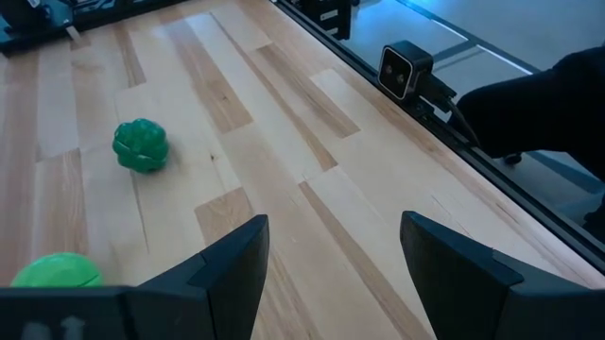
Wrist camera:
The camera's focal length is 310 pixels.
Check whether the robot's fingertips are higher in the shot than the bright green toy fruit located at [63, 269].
yes
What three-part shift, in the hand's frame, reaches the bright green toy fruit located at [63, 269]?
left 7 inches, down 3 inches, forward 3 inches
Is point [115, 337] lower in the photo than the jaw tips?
yes
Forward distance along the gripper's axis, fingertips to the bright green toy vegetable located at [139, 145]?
7 inches
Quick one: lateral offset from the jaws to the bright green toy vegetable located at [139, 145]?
left 6 inches
